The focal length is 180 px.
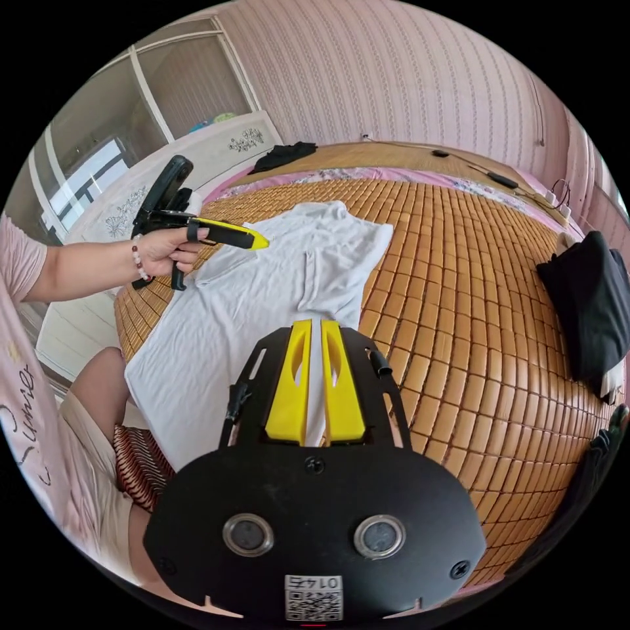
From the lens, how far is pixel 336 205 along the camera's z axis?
0.375 meters

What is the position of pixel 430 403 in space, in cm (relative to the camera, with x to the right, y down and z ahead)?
(11.9, 8.4, 16.0)

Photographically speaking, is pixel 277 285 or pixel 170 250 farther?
pixel 277 285

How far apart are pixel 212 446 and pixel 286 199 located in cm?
67.3

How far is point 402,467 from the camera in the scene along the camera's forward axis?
1.62 inches

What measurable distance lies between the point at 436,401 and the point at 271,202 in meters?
0.701

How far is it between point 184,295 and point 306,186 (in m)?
0.567

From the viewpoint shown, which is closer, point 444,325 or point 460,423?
point 460,423

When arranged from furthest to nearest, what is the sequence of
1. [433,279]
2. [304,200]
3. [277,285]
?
[304,200] → [277,285] → [433,279]

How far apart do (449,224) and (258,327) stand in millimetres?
423

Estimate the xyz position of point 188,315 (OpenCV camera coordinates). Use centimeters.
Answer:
(-26.7, -1.4, 33.3)

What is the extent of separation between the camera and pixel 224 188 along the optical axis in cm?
102.9

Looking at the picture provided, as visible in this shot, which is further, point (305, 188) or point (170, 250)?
point (305, 188)

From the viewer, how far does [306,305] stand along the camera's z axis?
0.267 m

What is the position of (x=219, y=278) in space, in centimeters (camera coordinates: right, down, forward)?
(-21.4, -9.6, 36.9)

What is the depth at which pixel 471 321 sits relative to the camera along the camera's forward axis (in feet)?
0.628

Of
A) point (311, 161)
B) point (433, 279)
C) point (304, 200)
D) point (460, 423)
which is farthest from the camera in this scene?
point (311, 161)

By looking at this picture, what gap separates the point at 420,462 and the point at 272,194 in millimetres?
816

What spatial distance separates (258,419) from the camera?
0.200 ft

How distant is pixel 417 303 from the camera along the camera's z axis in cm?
22.4

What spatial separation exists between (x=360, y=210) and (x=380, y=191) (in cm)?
14.1

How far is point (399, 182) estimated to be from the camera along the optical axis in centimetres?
44.6

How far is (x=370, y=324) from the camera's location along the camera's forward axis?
22.6 centimetres
